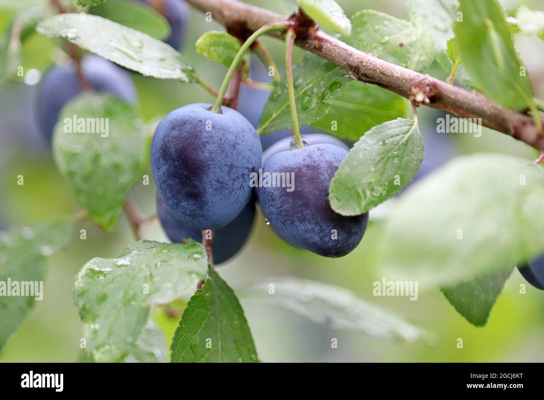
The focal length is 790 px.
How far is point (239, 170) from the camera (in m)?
0.212
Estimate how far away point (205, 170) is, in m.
0.209
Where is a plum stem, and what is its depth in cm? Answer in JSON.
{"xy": [291, 87], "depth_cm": 21.8}
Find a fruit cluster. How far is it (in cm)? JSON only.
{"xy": [227, 190], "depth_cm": 21.2}
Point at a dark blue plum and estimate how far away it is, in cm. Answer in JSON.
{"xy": [205, 164], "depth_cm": 20.8}
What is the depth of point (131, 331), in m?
0.190
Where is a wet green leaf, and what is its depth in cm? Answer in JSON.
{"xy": [119, 45], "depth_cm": 22.5}
